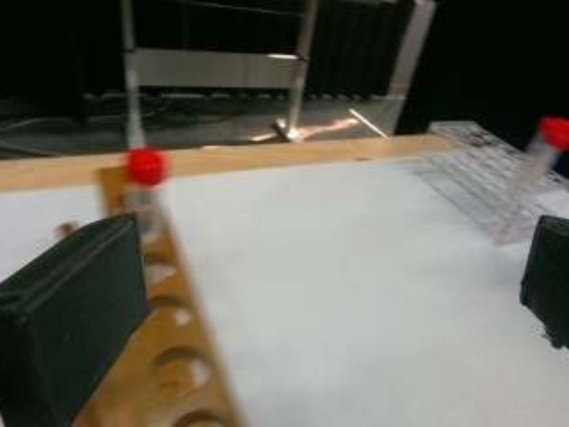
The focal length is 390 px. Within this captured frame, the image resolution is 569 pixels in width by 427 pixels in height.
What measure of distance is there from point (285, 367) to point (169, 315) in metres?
0.11

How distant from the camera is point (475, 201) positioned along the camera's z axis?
0.47 metres

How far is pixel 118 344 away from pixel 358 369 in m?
0.22

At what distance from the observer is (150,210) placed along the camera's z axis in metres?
0.20

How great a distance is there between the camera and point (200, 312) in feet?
0.59

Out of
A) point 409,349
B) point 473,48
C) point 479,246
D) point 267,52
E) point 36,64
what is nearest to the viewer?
point 409,349

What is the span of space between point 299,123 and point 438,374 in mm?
1960

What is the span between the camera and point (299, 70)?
1784 millimetres

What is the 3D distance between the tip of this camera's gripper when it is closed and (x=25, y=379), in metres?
0.08

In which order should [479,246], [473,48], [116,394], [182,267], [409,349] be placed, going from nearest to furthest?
[116,394]
[182,267]
[409,349]
[479,246]
[473,48]

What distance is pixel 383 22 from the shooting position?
92.52 inches

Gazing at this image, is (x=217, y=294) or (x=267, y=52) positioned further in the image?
(x=267, y=52)

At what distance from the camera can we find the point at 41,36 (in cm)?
141.2

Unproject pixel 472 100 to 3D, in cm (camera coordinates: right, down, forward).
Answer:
(71.5, -43.1, 144.6)

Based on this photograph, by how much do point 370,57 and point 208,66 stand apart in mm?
1238

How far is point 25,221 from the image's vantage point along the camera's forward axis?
33.4cm

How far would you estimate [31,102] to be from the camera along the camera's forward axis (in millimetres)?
1622

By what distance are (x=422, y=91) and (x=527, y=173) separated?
126.5cm

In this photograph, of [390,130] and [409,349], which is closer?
[409,349]

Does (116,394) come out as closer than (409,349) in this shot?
Yes

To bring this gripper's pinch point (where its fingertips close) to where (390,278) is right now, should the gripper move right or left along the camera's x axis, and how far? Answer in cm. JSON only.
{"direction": "right", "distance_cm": 8.2}

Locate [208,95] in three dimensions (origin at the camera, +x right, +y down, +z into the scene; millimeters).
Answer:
(-434, -681, 2238)

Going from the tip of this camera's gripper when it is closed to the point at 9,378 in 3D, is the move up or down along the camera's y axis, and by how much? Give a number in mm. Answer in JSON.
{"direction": "down", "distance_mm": 16}

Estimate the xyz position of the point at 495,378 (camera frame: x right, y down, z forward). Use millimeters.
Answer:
(154, 120, 276)

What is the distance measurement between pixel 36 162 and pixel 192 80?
53.89 inches

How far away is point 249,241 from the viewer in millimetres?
358

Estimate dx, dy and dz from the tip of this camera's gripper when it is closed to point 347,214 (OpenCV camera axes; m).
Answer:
(0.055, -0.007, 0.305)
